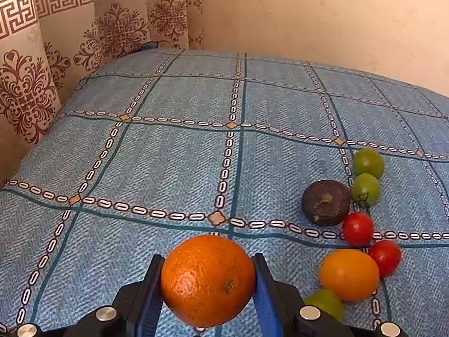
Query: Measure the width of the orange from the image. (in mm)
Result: 37mm
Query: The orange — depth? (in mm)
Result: 93mm
